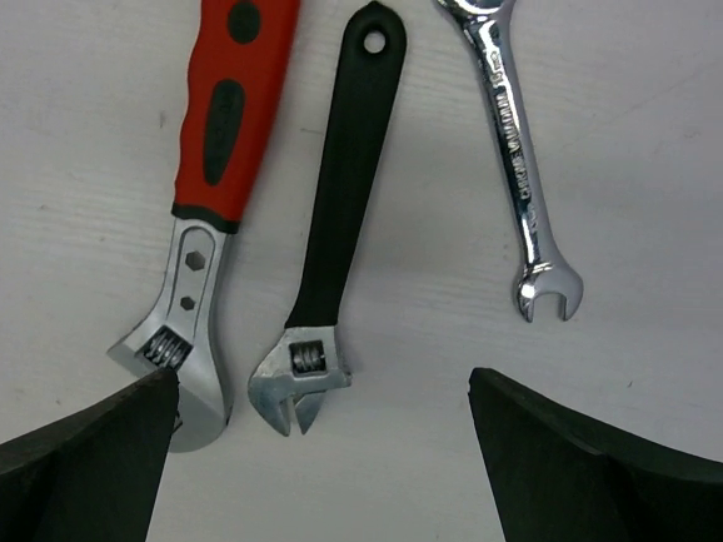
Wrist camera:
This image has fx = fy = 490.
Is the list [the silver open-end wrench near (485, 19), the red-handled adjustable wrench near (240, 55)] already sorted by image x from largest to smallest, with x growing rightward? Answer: yes
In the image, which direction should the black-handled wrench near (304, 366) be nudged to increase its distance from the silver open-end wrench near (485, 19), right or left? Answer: left
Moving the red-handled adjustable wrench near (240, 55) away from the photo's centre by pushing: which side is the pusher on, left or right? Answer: right
